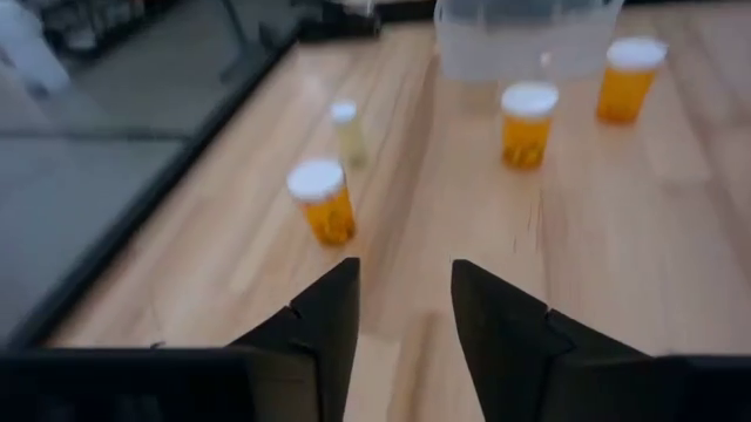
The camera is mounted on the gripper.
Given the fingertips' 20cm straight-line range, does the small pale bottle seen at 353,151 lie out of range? yes
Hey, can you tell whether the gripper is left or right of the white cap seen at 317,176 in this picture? right
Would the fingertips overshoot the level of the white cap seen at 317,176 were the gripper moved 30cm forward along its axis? yes
